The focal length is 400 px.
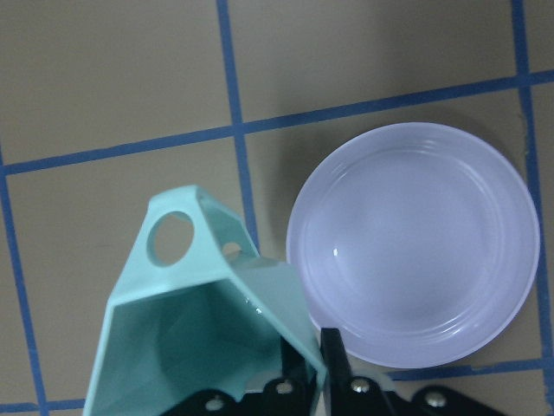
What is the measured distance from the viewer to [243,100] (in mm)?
358

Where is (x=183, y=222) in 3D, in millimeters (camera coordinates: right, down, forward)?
(-90, 12, 375)

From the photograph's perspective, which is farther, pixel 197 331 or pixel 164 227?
pixel 164 227

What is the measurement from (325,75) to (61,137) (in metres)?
0.253

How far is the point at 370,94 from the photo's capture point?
34.4 cm

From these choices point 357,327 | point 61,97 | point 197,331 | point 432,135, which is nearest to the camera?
point 197,331

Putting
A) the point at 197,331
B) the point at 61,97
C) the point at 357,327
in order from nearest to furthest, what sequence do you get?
the point at 197,331, the point at 357,327, the point at 61,97

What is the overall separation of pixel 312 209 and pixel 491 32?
0.207 meters

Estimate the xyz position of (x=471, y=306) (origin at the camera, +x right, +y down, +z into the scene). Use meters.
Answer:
(0.164, 0.083, 0.343)

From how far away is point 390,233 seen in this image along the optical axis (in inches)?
13.75

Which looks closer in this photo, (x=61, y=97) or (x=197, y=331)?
(x=197, y=331)

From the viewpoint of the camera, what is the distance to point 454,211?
1.118 feet

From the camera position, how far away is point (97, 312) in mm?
395

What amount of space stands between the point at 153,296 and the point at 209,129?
227mm

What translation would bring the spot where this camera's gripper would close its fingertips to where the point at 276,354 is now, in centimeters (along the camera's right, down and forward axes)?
(-1.4, 2.3, 6.4)

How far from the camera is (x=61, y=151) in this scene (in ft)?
1.258

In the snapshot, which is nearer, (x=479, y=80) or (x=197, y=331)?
(x=197, y=331)

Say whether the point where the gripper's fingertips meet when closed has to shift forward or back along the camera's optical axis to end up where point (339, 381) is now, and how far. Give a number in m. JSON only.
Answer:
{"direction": "back", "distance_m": 0.042}

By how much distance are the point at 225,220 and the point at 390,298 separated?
18.1cm

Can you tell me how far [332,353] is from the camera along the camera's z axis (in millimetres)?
136

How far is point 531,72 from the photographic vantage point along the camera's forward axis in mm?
328

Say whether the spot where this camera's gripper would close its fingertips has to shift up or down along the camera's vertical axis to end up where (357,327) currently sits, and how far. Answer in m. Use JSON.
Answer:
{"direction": "down", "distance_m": 0.046}

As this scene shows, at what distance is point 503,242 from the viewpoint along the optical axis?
1.092ft

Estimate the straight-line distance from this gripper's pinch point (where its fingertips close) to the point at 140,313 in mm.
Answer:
72

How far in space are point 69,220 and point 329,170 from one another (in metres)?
0.255

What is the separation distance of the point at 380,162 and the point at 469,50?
0.117 metres

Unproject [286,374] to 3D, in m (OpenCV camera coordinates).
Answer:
(0.002, 0.050, 0.122)
